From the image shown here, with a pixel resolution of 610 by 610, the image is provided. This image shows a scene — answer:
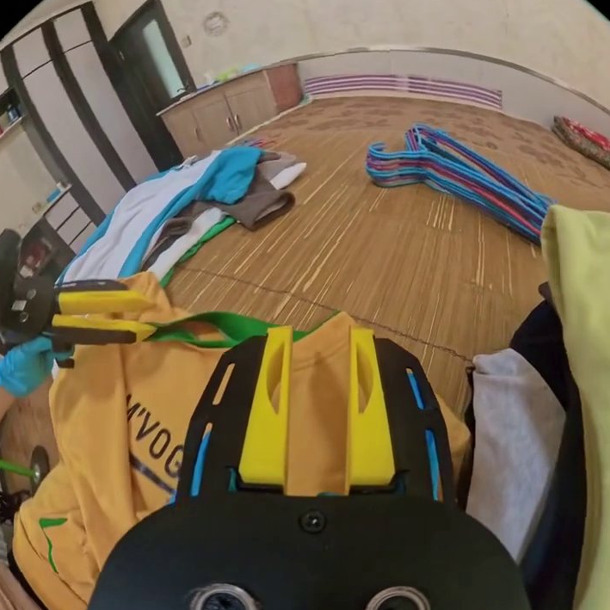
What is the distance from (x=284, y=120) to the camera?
1.148 meters

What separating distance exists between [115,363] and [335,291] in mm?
319

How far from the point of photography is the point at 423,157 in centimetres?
39.9

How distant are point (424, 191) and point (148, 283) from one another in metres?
0.539

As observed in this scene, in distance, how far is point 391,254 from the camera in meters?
0.333

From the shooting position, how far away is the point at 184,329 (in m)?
0.287

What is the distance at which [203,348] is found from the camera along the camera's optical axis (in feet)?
0.888

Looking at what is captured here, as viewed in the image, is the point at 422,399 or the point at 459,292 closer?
the point at 422,399

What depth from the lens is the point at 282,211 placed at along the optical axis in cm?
46.0

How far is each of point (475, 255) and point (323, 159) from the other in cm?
49.3

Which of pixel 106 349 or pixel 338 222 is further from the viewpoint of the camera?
pixel 338 222

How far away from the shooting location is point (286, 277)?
0.340 meters

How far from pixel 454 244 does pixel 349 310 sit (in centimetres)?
20.8

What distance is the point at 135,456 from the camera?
20.3 centimetres

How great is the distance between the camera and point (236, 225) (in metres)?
0.468

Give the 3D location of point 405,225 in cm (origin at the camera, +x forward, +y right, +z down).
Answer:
(36.8, 16.4, -13.3)

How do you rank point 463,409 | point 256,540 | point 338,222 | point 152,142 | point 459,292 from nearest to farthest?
1. point 256,540
2. point 463,409
3. point 459,292
4. point 338,222
5. point 152,142

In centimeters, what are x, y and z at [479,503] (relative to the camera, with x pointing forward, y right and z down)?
(10.1, 12.1, 13.3)

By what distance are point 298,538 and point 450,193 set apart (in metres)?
0.540

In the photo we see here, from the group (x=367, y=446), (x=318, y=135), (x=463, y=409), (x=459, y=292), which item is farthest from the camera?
(x=318, y=135)

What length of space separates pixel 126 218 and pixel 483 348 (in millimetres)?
872

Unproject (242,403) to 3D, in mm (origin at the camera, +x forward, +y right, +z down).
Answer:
(76, -22, 33)

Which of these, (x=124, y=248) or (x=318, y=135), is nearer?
(x=124, y=248)
